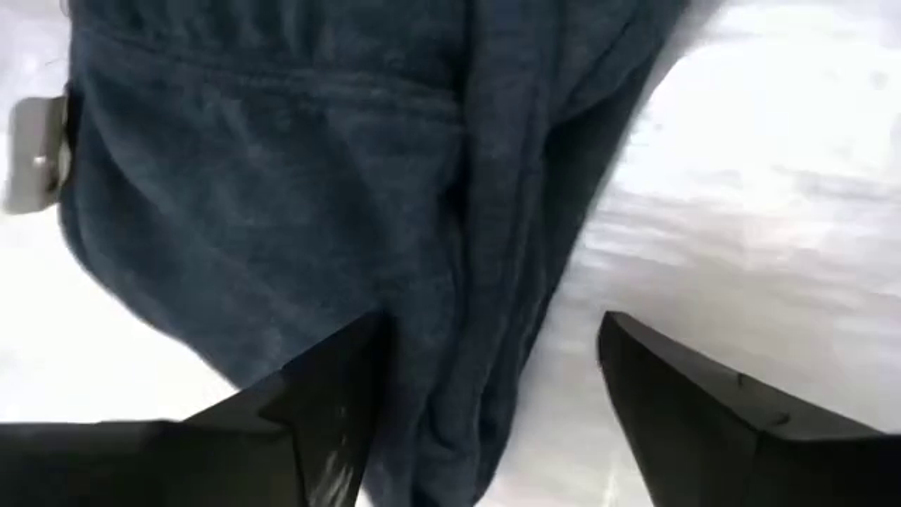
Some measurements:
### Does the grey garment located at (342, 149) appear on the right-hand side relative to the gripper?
no

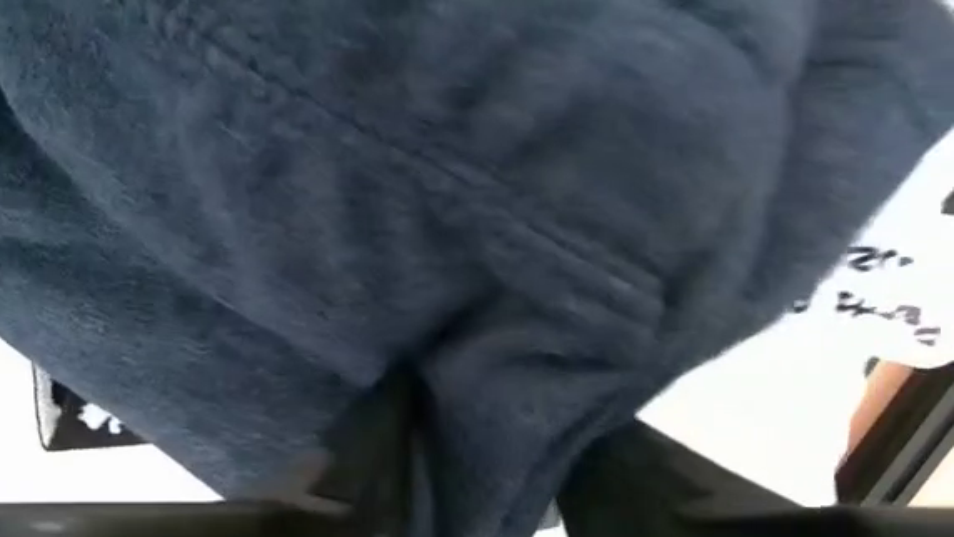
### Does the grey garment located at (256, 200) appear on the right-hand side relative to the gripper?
no

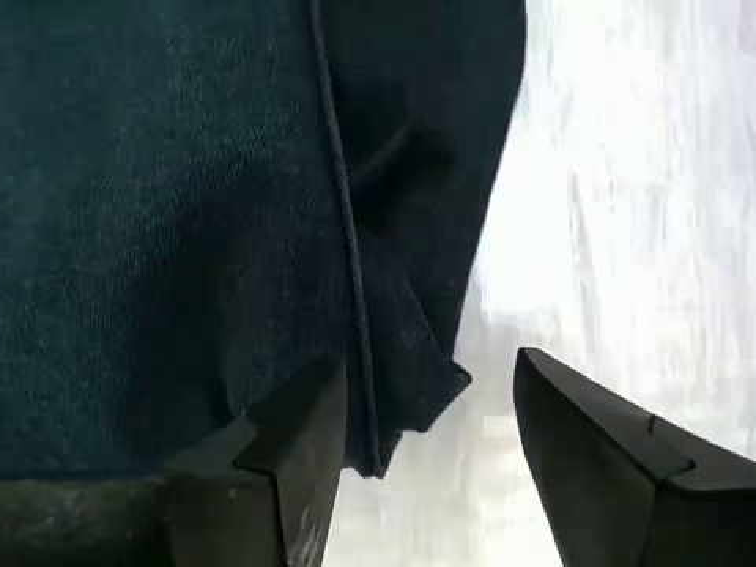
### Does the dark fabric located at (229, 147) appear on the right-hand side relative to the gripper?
no

